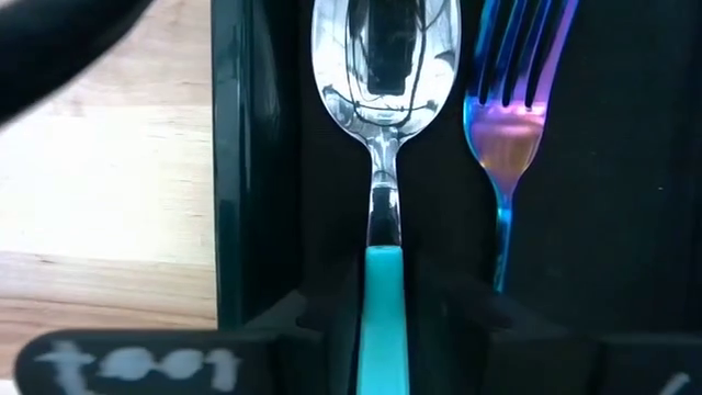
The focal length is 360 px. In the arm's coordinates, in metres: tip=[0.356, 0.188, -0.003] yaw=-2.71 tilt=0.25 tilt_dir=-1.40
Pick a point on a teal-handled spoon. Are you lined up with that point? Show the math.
Teal-handled spoon: pixel (383, 66)
Going straight down, the gripper lands at: (386, 263)
Gap right in the picture ≈ -0.003 m
Gap up in the picture ≈ 0.055 m
Picture right, in the arm's axes = (cos(yaw), sin(yaw)) = (cos(-2.71), sin(-2.71)) = (-0.908, -0.418)
Picture up, in the arm's axes = (-sin(yaw), cos(yaw)) = (0.418, -0.908)
Move = gap right × picture right + gap up × picture up = -0.003 × (-0.908, -0.418) + 0.055 × (0.418, -0.908) = (0.026, -0.049) m
Target = tip + move = (0.356, 0.188) + (0.026, -0.049) = (0.382, 0.139) m
Length of the move = √(0.026² + (-0.049)²) = 0.055 m
Lined up (within 0.02 m)? 0.055 ≥ 0.02, so no
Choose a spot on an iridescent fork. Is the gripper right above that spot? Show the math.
Iridescent fork: pixel (507, 143)
Going straight down, the gripper lands at: (386, 263)
Gap right in the picture ≈ 0.033 m
Gap up in the picture ≈ 0.036 m
Picture right, in the arm's axes = (cos(yaw), sin(yaw)) = (cos(-2.71), sin(-2.71)) = (-0.908, -0.418)
Picture up, in the arm's axes = (-sin(yaw), cos(yaw)) = (0.418, -0.908)
Move = gap right × picture right + gap up × picture up = 0.033 × (-0.908, -0.418) + 0.036 × (0.418, -0.908) = (-0.015, -0.046) m
Target = tip + move = (0.356, 0.188) + (-0.015, -0.046) = (0.341, 0.142) m
Length of the move = √((-0.015)² + (-0.046)²) = 0.048 m
Lined up (within 0.02 m)? 0.048 ≥ 0.02, so no
